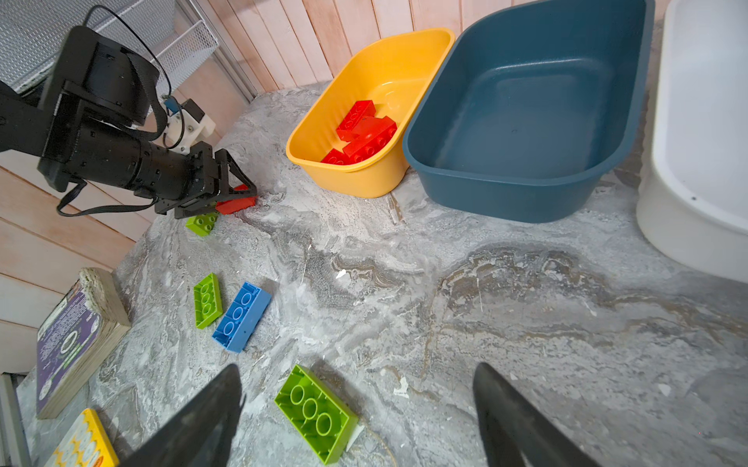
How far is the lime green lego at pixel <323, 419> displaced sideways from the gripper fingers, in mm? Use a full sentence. The side offset from the fingertips to the lime green lego at pixel <323, 419> works out to 29 millimetres left.
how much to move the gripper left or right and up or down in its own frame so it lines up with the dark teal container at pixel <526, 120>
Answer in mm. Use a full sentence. The sideways and vertical offset from the gripper's axis to the dark teal container at pixel <526, 120> is 186 millimetres right and 60 millimetres up.
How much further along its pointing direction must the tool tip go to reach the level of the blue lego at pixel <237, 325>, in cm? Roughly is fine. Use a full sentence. Ignoring sideways offset, the blue lego at pixel <237, 325> is ahead of the fingertips along the gripper's pointing direction by 15 centimetres.
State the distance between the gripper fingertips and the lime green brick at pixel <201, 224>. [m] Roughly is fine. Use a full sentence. The straight-line distance between the gripper tips and the lime green brick at pixel <201, 224> is 0.43 metres.
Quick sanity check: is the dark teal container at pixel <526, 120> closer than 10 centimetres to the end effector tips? No.
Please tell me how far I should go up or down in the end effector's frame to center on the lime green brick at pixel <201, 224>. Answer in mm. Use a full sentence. The gripper's vertical error to the lime green brick at pixel <201, 224>, expressed in its own frame, is 97 millimetres down.
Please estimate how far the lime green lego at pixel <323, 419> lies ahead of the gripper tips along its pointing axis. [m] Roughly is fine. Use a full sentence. Ignoring sideways offset, the lime green lego at pixel <323, 419> is ahead of the fingertips along the gripper's pointing direction by 0.06 metres.
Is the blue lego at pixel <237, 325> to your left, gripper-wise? Yes.
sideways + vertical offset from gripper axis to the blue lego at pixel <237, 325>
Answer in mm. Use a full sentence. In the end effector's frame, pointing the fingers straight at the blue lego at pixel <237, 325> calls for a shift of 138 millimetres left and 132 millimetres down.
